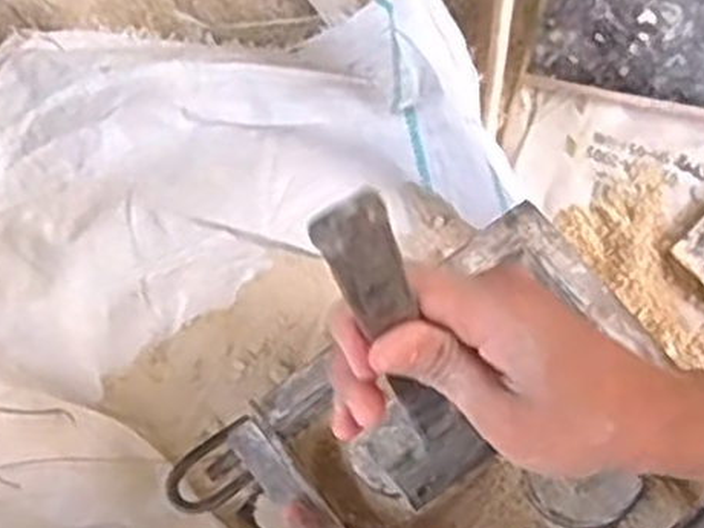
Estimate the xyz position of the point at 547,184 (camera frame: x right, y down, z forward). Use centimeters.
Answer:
(16.1, -6.3, 78.3)

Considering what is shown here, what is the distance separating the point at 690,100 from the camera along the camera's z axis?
0.779 meters

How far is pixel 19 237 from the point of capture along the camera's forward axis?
32.36 inches

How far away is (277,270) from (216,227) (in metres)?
0.059

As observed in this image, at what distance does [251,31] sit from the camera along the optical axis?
0.893m

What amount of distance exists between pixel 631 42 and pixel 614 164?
0.357 feet

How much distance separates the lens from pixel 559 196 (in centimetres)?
77.7

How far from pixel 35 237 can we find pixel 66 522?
0.237m

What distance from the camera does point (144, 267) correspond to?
79.9 centimetres

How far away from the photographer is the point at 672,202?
2.500 ft

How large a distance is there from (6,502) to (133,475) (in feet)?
0.266

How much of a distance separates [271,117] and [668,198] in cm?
32.2

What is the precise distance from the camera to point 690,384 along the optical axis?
341mm

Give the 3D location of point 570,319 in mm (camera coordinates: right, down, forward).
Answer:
(82, 21, 355)

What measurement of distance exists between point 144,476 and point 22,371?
5.45 inches

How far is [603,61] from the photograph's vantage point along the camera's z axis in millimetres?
806

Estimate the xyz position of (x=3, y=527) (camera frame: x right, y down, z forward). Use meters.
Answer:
(-0.225, 0.178, 0.681)

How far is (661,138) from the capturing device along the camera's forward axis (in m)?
0.788
